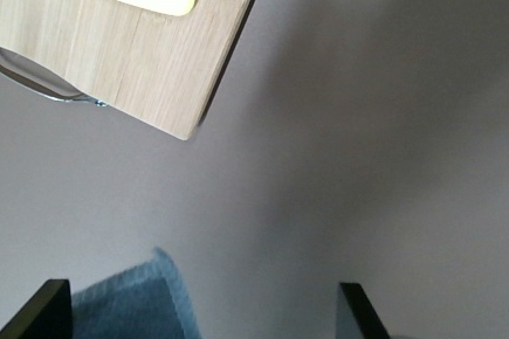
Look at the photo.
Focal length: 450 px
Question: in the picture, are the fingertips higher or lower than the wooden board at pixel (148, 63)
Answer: lower

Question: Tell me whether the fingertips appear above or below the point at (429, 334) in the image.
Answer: above

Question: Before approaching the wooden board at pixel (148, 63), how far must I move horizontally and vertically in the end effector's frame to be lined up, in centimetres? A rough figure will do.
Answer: left 4 centimetres / up 8 centimetres

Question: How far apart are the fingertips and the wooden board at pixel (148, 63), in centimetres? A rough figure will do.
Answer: roughly 15 centimetres

